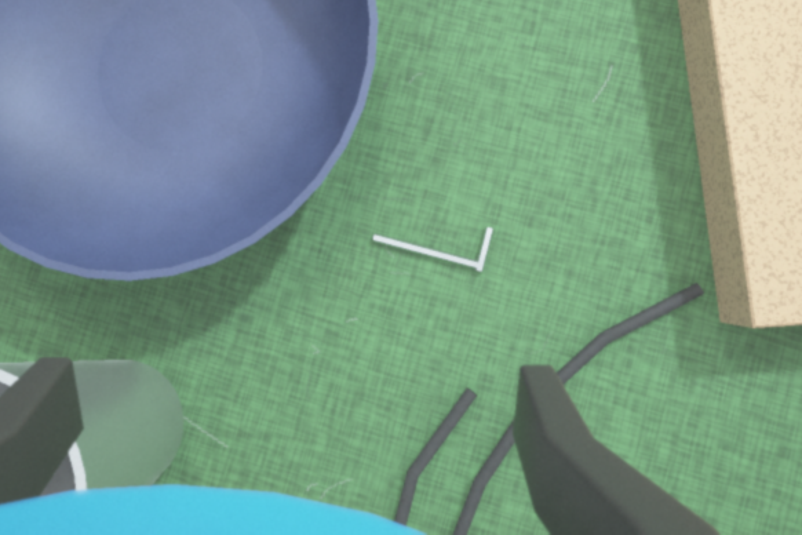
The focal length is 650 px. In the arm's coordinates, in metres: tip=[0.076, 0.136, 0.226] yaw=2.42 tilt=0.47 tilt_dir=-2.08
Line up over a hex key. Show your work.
Hex key: at (441, 254)
Spot straight below the gripper: (379, 327)
Gap right in the picture: about 0.025 m
Gap up in the picture: about 0.030 m
Picture right, in the arm's axes = (cos(yaw), sin(yaw)) = (cos(2.42), sin(2.42)) = (-0.751, 0.661)
Picture up, in the arm's axes = (-sin(yaw), cos(yaw)) = (-0.661, -0.751)
Move = gap right * picture right + gap up * picture up = 0.025 * (-0.751, 0.661) + 0.030 * (-0.661, -0.751) = (-0.039, -0.006) m
Target = tip + move = (0.076, 0.136) + (-0.039, -0.006) = (0.037, 0.130) m
Distance to move = sqrt((-0.039)^2 + (-0.006)^2) = 0.039 m
Already lined up (within 0.02 m)? 0.039 >= 0.02, so no
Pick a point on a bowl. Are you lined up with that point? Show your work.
Bowl: at (139, 61)
Spot straight below the gripper: (379, 327)
Gap right in the picture: about -0.109 m
Gap up in the picture: about 0.113 m
Picture right, in the arm's axes = (cos(yaw), sin(yaw)) = (cos(2.42), sin(2.42)) = (-0.751, 0.661)
Picture up, in the arm's axes = (-sin(yaw), cos(yaw)) = (-0.661, -0.751)
Move = gap right * picture right + gap up * picture up = -0.109 * (-0.751, 0.661) + 0.113 * (-0.661, -0.751) = (0.007, -0.157) m
Target = tip + move = (0.076, 0.136) + (0.007, -0.157) = (0.083, -0.021) m
Distance to move = sqrt(0.007^2 + (-0.157)^2) = 0.157 m
Lined up (within 0.02 m)? 0.157 >= 0.02, so no
